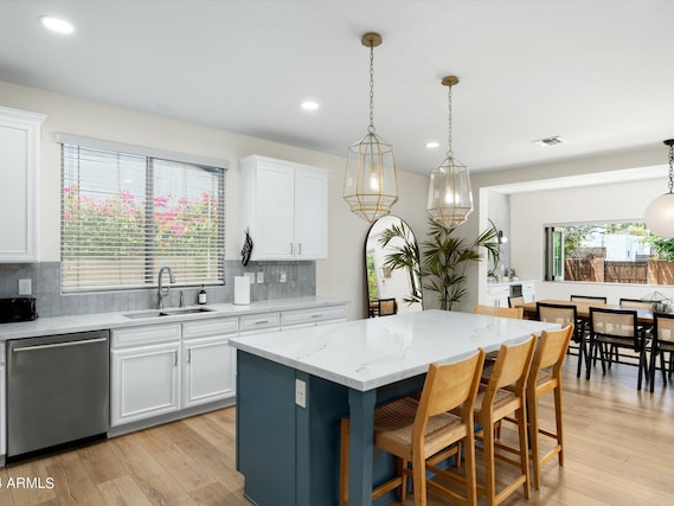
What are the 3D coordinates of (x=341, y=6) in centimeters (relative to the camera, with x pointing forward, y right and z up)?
(215, 3, 124)

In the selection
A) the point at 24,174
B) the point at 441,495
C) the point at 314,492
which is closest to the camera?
the point at 314,492

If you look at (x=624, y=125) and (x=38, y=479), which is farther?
(x=624, y=125)

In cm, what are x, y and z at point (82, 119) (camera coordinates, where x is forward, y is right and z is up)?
(349, -205, 108)

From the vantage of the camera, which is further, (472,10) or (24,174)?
(24,174)

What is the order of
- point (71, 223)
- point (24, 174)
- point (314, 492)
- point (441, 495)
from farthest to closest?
point (71, 223)
point (24, 174)
point (441, 495)
point (314, 492)

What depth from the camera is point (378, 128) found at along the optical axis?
165 inches

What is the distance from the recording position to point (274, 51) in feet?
8.68

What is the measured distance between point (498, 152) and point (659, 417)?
3081 millimetres

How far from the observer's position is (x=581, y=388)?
14.4ft

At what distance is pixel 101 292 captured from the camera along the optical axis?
362 centimetres

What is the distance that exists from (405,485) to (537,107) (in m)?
3.04

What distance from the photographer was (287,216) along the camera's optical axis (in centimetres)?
446

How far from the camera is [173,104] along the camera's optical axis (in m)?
3.61

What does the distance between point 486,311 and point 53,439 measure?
11.8 ft

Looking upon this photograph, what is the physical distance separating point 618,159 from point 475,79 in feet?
9.82

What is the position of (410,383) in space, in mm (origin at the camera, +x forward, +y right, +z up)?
(2561, 445, -786)

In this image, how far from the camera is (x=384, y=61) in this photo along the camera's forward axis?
8.97ft

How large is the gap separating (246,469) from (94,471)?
111 centimetres

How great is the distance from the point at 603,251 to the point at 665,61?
5965mm

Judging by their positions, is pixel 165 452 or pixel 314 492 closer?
pixel 314 492

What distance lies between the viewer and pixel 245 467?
2447 millimetres

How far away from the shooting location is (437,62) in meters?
2.74
